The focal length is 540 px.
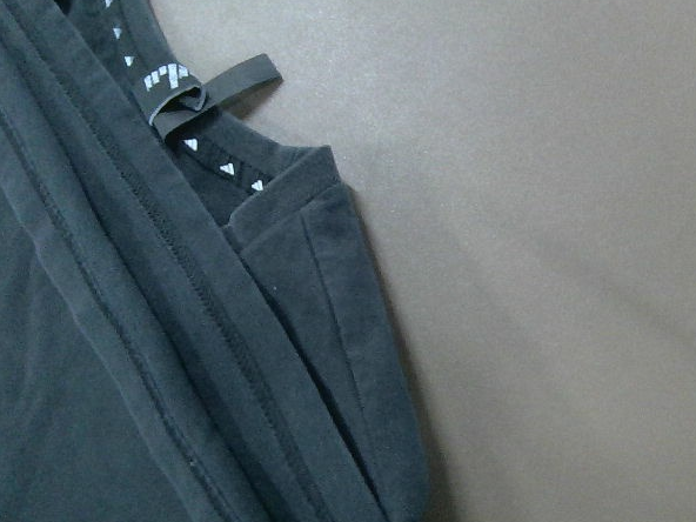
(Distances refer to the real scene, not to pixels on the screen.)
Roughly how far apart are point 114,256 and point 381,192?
4.38 inches

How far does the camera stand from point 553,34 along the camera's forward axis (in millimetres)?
205

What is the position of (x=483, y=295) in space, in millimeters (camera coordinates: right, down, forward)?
(48, 12, 192)

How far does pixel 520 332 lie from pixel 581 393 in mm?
27

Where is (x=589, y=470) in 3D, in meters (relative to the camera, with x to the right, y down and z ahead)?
(0.077, 0.067, 0.171)

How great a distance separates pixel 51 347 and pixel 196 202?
0.089 meters

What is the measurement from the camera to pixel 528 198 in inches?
7.66

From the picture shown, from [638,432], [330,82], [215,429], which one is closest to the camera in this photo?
[638,432]

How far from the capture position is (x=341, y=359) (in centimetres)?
19.0

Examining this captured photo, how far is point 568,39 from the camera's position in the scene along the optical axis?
7.99 inches

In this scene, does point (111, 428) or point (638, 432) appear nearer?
point (638, 432)

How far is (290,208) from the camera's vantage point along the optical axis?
208 mm

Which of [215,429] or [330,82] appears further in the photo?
[330,82]

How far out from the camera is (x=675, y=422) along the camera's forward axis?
168 millimetres

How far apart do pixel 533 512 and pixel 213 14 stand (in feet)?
0.792

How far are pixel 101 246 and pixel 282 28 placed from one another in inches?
4.76

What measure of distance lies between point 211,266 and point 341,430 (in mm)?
80

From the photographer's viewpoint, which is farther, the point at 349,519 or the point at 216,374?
the point at 216,374

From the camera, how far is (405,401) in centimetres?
18.0

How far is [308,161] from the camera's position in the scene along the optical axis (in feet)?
0.680

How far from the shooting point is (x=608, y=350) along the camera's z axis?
0.177 meters

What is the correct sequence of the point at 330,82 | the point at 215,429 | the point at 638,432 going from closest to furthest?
the point at 638,432 < the point at 215,429 < the point at 330,82

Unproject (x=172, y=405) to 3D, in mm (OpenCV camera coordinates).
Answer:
(-65, 53, 201)
